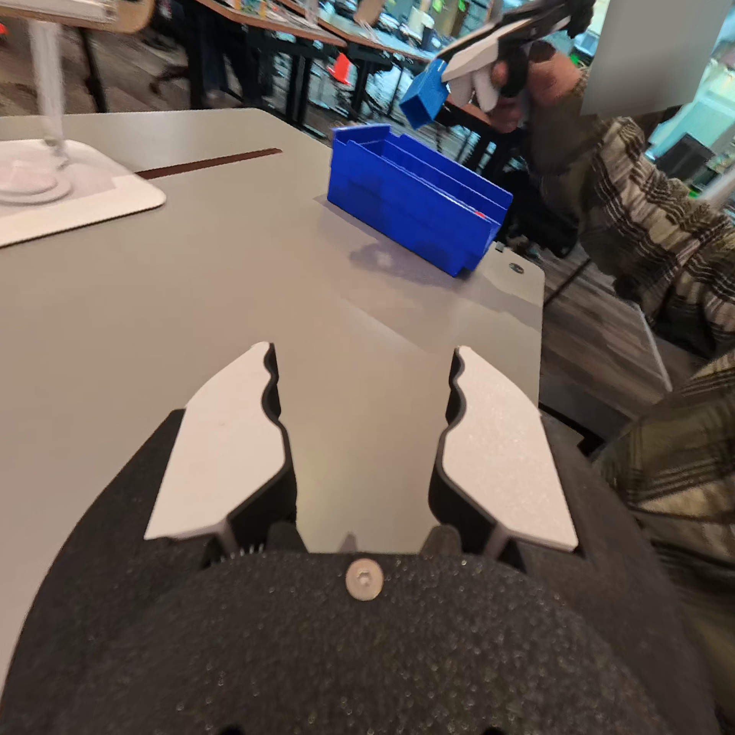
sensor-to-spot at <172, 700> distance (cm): 4
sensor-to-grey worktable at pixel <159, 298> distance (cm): 29
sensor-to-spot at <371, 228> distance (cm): 53
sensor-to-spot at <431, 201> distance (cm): 45
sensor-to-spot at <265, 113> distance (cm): 71
